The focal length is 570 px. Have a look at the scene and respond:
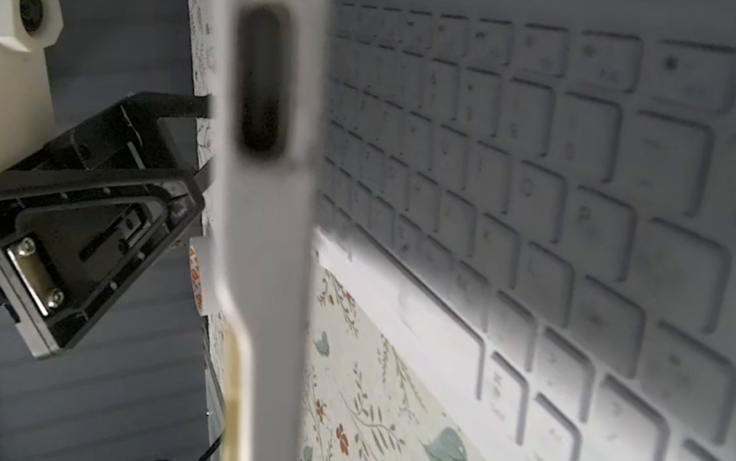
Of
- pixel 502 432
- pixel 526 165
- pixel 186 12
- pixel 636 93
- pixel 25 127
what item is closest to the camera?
pixel 636 93

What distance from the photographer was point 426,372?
0.198m

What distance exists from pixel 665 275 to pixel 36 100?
0.240 metres

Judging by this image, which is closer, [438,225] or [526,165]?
[526,165]

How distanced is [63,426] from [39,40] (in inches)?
30.83

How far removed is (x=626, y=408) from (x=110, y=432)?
3.006 feet

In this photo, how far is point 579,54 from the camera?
0.121 meters

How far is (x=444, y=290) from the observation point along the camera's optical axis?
18.0cm

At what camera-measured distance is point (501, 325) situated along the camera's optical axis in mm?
156

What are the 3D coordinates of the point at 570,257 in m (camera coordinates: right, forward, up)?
(0.041, 0.131, -0.005)

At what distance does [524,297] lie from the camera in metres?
0.146

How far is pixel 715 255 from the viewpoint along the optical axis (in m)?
0.103

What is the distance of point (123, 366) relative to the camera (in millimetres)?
836

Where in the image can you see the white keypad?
[707, 204]

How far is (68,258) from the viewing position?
0.627 ft

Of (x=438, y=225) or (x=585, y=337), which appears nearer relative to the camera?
(x=585, y=337)

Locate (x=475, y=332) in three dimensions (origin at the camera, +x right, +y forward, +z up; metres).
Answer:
(0.028, 0.169, -0.026)
